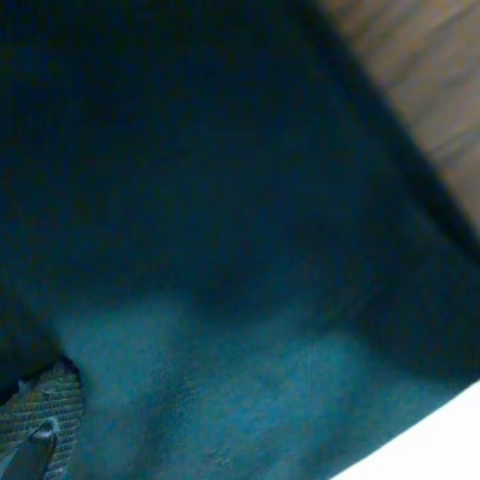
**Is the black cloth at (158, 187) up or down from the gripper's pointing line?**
up

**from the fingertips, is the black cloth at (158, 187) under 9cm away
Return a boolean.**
true

